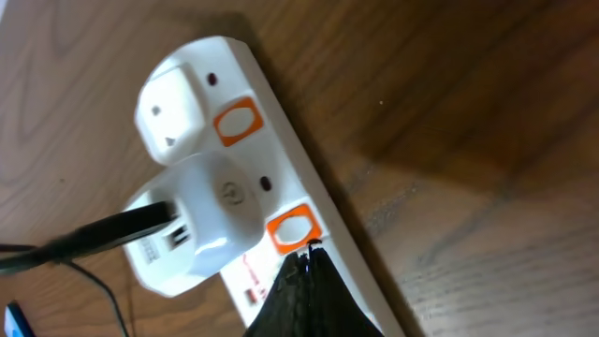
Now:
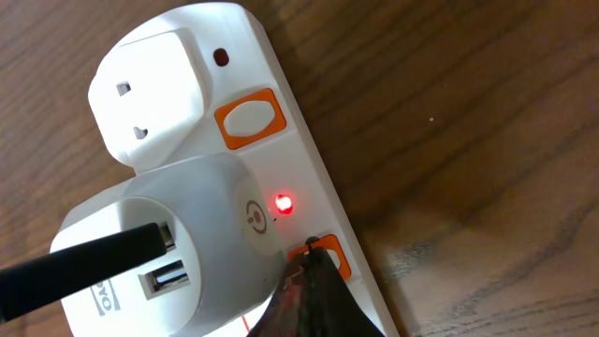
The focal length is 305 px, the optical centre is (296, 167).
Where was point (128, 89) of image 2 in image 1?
[158, 111]
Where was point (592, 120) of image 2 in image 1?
[517, 84]
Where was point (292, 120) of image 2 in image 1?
[267, 119]
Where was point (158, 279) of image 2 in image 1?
[175, 238]
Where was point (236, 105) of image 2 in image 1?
[225, 113]
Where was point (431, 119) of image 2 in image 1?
[381, 102]
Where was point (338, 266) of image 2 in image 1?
[311, 228]
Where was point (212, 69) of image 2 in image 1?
[207, 89]
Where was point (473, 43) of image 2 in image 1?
[407, 31]
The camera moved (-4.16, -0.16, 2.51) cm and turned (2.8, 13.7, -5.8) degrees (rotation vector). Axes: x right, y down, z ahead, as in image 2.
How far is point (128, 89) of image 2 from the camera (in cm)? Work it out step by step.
Match in image 1: (158, 111)
Lens distortion: small
With the camera's turn undone = (158, 111) rotated by (-2.8, -13.7, 5.8) degrees = (67, 99)
Parallax in x = 67 - 128 = -61 px
Pixels from centre = 67 - 296 = -229 px
Depth = (focal length * move right - pixels from centre * move ahead) / parallax = (305 * (-4.16) - (-229) * 2.51) / (-61) = (-1268.8 - (-574.79)) / (-61) = -694.01 / (-61) = 11.4 cm
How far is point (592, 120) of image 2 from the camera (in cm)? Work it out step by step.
Match in image 1: (517, 84)
Lens distortion: small
With the camera's turn undone = (517, 84) rotated by (-2.8, -13.7, 5.8) degrees = (425, 125)
Parallax in x = 425 - 592 = -167 px
Pixels from centre = 425 - 296 = 129 px
Depth = (focal length * move right - pixels from centre * move ahead) / parallax = (305 * (-4.16) - 129 * 2.51) / (-167) = (-1268.8 - 323.79) / (-167) = -1592.59 / (-167) = 9.5 cm
